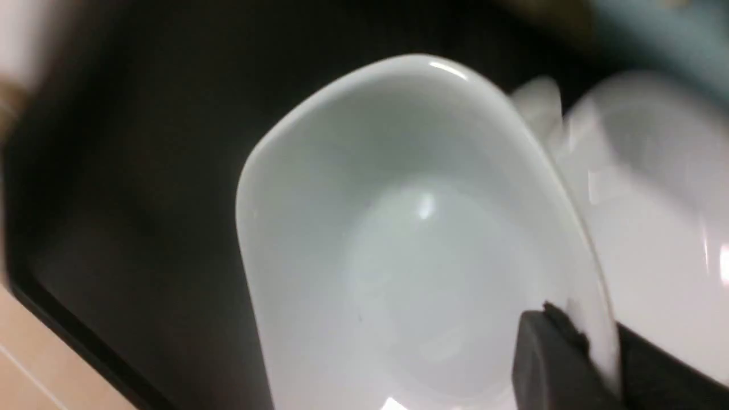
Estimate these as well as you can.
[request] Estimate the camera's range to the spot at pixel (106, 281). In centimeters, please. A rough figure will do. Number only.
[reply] 32
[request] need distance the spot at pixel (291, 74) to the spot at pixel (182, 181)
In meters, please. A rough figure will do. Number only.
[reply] 0.10
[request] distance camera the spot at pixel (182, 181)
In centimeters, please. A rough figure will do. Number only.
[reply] 32
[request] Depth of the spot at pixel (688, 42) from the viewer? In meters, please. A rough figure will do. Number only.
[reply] 0.24
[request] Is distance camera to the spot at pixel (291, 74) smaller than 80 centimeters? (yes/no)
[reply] Yes.
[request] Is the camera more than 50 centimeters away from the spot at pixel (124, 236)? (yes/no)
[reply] No.
